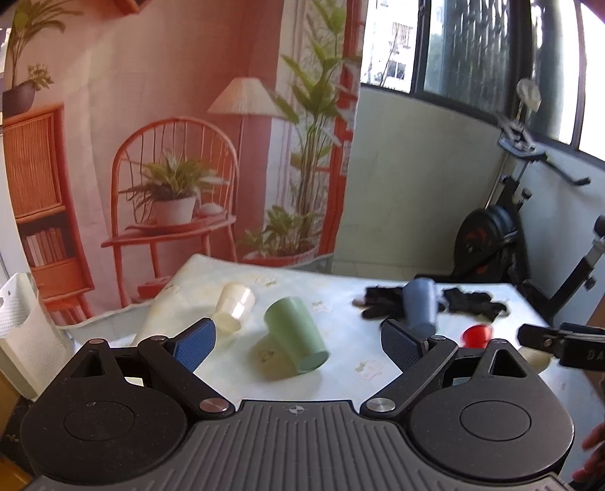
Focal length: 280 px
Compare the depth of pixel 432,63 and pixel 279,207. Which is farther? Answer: Pixel 432,63
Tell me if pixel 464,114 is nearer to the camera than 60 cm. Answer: No
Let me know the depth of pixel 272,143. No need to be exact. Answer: About 89 cm
